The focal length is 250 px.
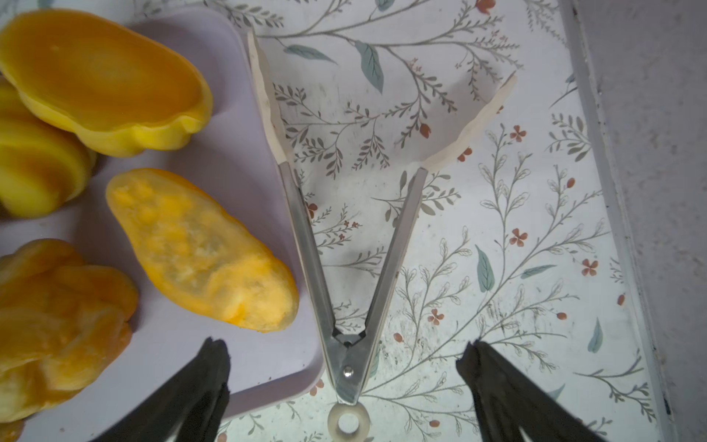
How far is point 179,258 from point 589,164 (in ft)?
0.980

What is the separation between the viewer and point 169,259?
14.4 centimetres

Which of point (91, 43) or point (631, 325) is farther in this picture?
point (631, 325)

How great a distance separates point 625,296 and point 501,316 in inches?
3.98

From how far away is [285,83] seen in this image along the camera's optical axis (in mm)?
188

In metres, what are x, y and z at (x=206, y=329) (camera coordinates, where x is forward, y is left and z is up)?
(0.187, 0.109, -0.081)

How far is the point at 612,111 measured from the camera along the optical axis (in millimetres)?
236

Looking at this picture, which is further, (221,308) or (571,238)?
(571,238)

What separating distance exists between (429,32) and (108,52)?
206 millimetres

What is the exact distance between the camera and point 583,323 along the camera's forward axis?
0.646 feet

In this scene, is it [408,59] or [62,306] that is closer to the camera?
[62,306]

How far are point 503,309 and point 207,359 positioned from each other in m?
0.204

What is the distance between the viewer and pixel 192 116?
152mm

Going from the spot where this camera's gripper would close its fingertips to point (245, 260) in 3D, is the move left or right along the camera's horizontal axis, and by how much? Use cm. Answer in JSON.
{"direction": "left", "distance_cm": 6.4}

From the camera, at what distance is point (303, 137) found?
189 mm

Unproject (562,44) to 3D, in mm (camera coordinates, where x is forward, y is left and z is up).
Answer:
(192, -165, 124)

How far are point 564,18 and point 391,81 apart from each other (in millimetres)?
143

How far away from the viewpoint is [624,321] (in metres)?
0.198

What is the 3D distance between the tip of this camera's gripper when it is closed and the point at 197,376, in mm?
50

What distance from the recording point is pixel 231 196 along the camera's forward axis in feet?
0.608

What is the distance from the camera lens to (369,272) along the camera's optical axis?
0.630 feet

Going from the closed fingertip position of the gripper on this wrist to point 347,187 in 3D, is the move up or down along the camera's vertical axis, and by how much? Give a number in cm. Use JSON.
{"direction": "up", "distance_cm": 7.0}

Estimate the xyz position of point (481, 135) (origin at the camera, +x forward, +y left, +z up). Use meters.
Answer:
(0.192, -0.101, 0.058)

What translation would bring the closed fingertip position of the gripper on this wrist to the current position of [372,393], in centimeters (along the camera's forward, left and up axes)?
(10.0, -1.8, -8.1)

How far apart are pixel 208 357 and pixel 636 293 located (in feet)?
0.980
